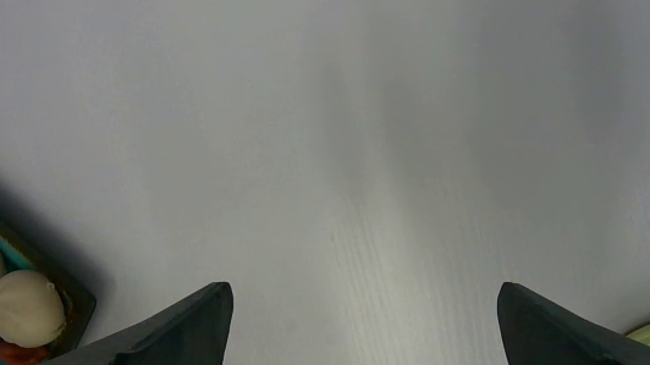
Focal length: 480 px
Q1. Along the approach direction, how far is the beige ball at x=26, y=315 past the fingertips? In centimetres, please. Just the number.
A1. 9.0

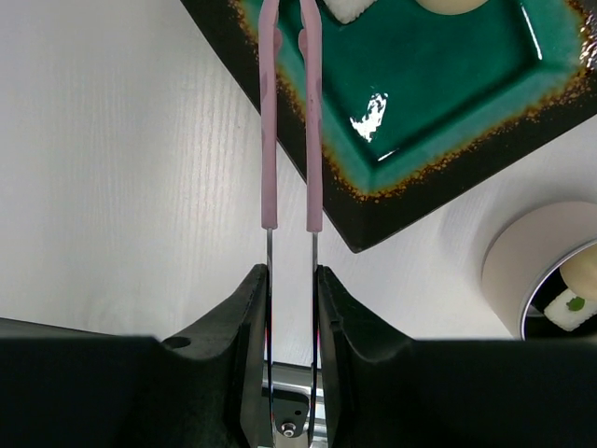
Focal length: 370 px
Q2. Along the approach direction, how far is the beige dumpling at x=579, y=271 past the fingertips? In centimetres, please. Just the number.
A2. 5.5

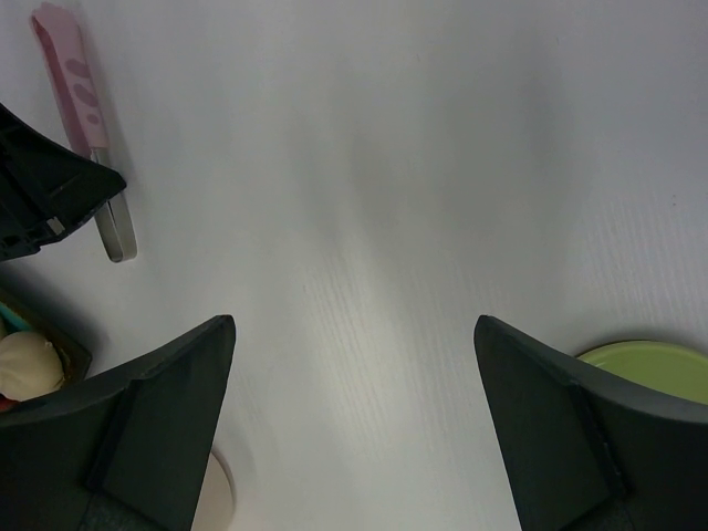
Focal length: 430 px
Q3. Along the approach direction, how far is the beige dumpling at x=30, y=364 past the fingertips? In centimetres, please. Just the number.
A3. 7.7

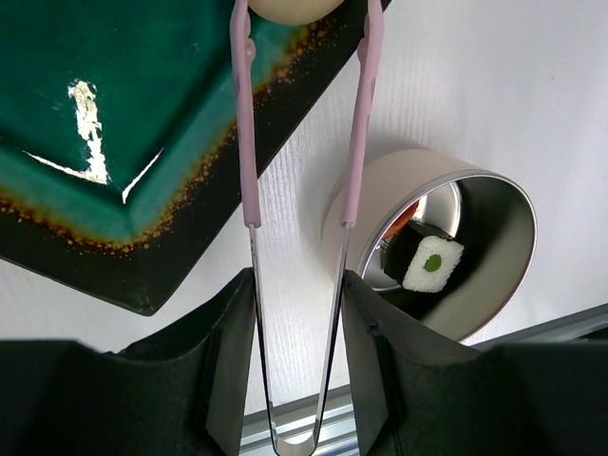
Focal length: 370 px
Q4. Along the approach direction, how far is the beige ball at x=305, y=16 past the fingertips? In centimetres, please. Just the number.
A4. 8.1

